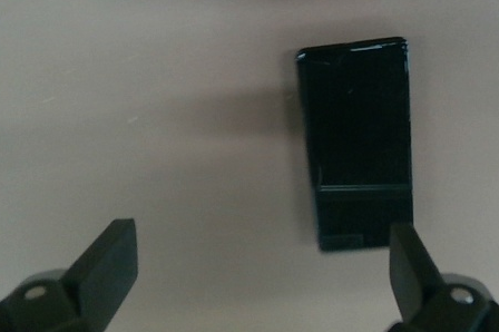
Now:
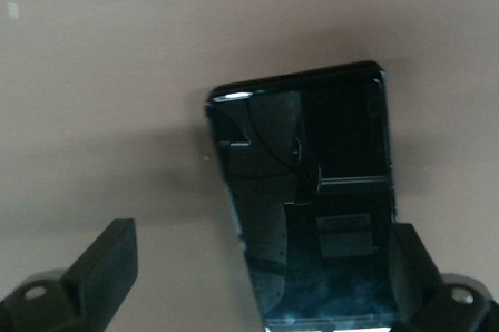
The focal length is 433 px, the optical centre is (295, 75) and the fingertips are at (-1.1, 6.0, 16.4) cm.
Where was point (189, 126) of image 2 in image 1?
[281, 74]
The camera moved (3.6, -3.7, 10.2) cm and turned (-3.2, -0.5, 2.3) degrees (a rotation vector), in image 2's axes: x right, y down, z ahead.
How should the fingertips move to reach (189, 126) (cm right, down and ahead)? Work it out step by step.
In image 1: (281, 74)
Lens distortion: small
Corrected for the turn = (281, 74) rotated by (3.2, 0.5, -2.3) degrees = (284, 50)
Disparity in x = 284 - 189 = 95 px
Pixels from centre = 284 - 295 = -11 px
Depth = (focal length * move right - pixels from centre * move ahead) / disparity = (433 * 3.6 - (-11) * 10.2) / 95 = (1558.8 - (-112.2)) / 95 = 1671 / 95 = 17.6 cm
Right of the camera = (x - centre x) * depth / focal length = (189 - 295) * 17.6 / 433 = -4.3 cm
Down from the camera = (y - centre y) * depth / focal length = (126 - 75) * 17.6 / 433 = 2.1 cm
Offset = (right, down, depth) - fingertips = (-4.3, 2.1, 17.6) - (-1.1, 6.0, 16.4) = (-3.2, -3.9, 1.2) cm
If I closed now, would that point be between the fingertips? no
